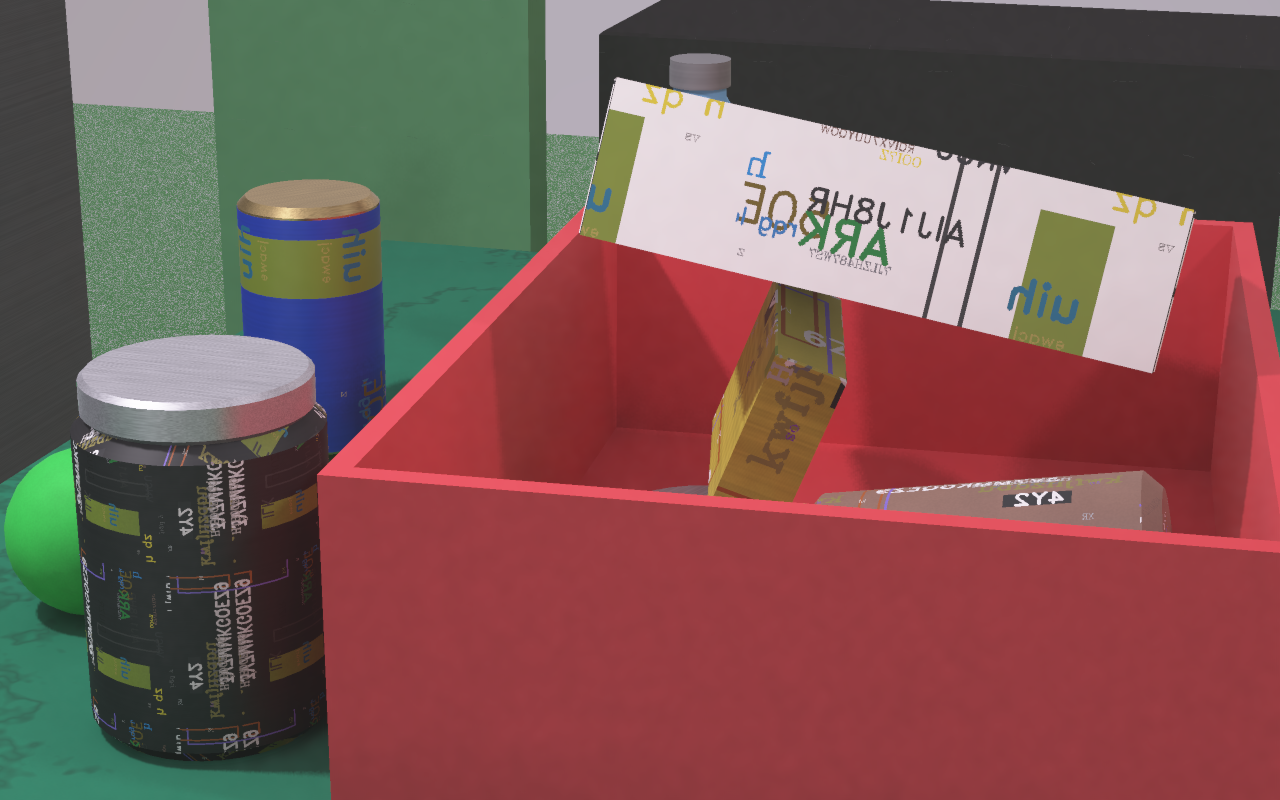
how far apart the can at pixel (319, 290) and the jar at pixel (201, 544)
11.9 in
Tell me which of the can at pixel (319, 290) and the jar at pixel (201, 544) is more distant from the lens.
The can
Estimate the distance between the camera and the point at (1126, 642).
25.9 in
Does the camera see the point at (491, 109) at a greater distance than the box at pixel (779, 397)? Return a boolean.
True
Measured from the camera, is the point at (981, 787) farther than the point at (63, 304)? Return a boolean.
False
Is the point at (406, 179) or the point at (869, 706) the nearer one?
The point at (869, 706)
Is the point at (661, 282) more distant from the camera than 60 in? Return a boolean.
False
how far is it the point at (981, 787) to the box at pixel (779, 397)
8.1 in
